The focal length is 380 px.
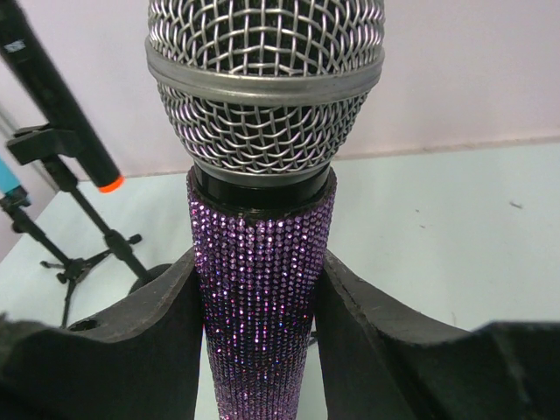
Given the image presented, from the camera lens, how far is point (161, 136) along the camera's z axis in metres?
0.779

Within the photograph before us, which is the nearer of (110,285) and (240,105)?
(240,105)

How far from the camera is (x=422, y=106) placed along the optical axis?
628 mm

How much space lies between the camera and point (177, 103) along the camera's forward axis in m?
0.074

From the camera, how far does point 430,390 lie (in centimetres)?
5.4

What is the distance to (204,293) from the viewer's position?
0.368 feet

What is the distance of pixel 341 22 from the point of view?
0.065 metres

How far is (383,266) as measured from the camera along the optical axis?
52.3 centimetres

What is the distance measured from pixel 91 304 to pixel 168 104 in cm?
63.5

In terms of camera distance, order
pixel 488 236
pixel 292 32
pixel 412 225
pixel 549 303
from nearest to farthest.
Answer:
pixel 292 32, pixel 549 303, pixel 488 236, pixel 412 225

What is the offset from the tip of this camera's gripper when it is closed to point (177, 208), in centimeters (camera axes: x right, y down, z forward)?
(-19.5, -2.0, 58.3)

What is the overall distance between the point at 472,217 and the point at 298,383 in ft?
1.574

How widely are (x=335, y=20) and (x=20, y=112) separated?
962mm

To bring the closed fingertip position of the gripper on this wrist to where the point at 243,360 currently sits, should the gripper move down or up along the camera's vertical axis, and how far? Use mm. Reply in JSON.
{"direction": "down", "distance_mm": 31}

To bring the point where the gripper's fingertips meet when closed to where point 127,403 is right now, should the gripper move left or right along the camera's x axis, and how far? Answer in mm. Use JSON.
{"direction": "left", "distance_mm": 18}

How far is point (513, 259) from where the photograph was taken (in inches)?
18.98

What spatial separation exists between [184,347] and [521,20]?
613 mm

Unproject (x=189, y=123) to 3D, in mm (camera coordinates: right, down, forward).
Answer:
(-18, -17, 74)

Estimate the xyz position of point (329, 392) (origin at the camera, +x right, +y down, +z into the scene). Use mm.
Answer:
(15, 56, 116)

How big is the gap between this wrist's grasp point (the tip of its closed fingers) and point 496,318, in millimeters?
397

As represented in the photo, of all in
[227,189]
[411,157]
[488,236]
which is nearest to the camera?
[227,189]

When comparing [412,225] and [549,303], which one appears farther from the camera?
[412,225]

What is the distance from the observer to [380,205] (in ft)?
1.974

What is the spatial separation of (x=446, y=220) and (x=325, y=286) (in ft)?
1.603

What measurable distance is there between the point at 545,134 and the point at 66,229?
91.5 centimetres

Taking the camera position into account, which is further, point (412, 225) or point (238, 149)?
point (412, 225)

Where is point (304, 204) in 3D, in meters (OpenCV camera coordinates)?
(0.006, -0.001, 0.089)
